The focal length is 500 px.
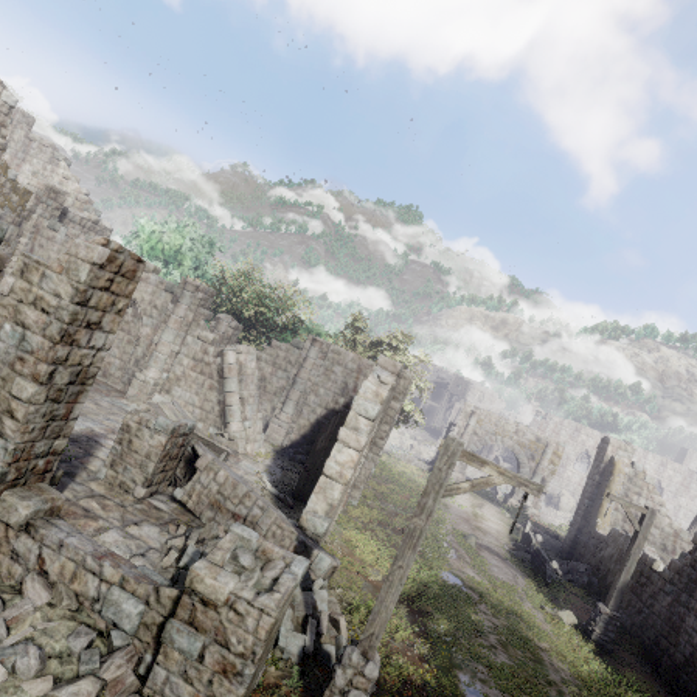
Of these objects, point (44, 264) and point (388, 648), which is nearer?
point (44, 264)

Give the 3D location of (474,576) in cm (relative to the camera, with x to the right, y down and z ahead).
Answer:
(416, 769, 1721)

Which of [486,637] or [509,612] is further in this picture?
[509,612]

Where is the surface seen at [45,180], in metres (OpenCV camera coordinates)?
(-15.35, -8.47, 23.90)

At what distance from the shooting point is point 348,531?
16.8 m

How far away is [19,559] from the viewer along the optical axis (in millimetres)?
7348

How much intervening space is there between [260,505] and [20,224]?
20.6 m

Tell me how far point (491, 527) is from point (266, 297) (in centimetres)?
2004

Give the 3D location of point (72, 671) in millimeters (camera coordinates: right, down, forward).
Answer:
(-3613, 4202, 6252)

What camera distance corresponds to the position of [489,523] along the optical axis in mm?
28045

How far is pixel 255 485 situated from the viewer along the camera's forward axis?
17611mm

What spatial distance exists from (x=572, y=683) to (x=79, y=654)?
11914mm

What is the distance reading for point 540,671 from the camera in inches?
498

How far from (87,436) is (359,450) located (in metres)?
8.43

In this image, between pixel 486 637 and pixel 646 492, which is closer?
pixel 486 637

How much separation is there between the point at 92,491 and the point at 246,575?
627 cm

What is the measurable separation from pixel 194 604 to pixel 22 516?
3154 mm

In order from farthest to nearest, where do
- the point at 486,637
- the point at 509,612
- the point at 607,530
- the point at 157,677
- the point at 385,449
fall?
the point at 385,449 → the point at 607,530 → the point at 509,612 → the point at 486,637 → the point at 157,677

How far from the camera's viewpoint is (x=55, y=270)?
741 centimetres

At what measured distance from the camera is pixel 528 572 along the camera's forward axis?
21539 mm

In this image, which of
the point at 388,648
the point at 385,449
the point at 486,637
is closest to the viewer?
the point at 388,648

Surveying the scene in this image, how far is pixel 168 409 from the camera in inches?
752

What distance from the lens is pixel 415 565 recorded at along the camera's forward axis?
1505cm
